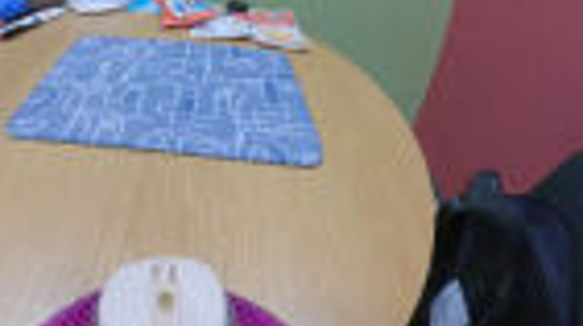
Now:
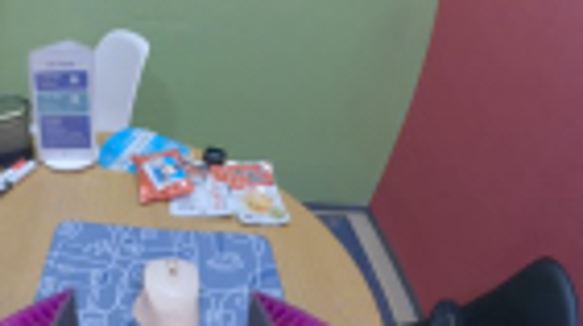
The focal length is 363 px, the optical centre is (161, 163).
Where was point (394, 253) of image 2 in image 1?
[436, 181]
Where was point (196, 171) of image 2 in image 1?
[219, 13]
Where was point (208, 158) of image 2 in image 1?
[232, 7]
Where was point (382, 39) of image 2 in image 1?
out of view
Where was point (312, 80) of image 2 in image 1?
out of view
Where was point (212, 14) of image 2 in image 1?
out of view
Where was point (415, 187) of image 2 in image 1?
[456, 111]
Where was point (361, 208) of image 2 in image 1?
hidden
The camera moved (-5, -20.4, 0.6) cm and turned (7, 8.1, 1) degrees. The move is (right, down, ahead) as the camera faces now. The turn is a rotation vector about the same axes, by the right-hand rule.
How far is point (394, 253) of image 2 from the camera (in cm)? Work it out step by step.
In image 1: (436, 181)
Lens distortion: too large to triangulate
Estimated depth ≈ 142.5 cm
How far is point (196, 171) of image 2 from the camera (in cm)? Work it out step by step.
In image 1: (219, 13)
Lens distortion: too large to triangulate
Estimated depth ≈ 62.4 cm
